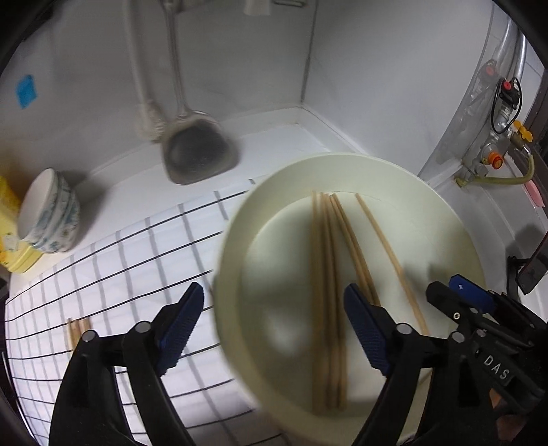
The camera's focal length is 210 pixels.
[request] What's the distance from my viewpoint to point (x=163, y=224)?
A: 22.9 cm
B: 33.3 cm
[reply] A
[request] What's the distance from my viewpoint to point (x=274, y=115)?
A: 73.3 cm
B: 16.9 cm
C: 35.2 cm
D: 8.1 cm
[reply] C
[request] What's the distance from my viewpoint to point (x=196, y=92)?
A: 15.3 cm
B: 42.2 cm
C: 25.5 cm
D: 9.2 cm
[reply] C
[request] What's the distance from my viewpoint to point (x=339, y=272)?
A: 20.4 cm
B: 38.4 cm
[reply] A
